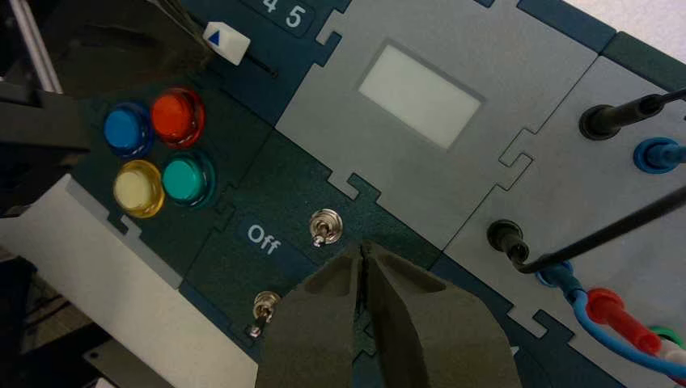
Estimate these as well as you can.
Width of the top switch please.
I'd say 17 mm.
what is distance of the top switch to the camera
Depth: 168 mm.
